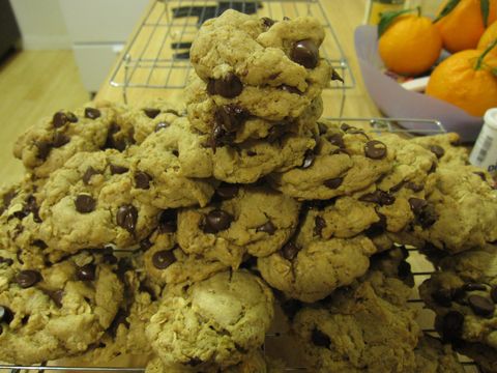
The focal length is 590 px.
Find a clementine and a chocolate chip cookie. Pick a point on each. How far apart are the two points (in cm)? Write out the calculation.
Clementine: pixel (410, 45), depth ≈ 52.6 cm
Chocolate chip cookie: pixel (238, 224), depth ≈ 33.6 cm
Offset across the image ≈ 21.0 cm
Depth offset = 52.6 − 33.6 = 19.0 cm
Total distance = √(offset across the image² + depth offset²) = √(21.0² + 19.0²) = 28.3 cm
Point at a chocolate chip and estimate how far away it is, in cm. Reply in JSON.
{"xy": [378, 198], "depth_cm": 33.9}
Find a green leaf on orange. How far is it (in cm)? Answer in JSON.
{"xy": [389, 20], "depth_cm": 53.4}
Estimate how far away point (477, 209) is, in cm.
35.1
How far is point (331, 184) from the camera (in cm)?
33.1
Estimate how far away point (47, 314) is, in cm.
33.7
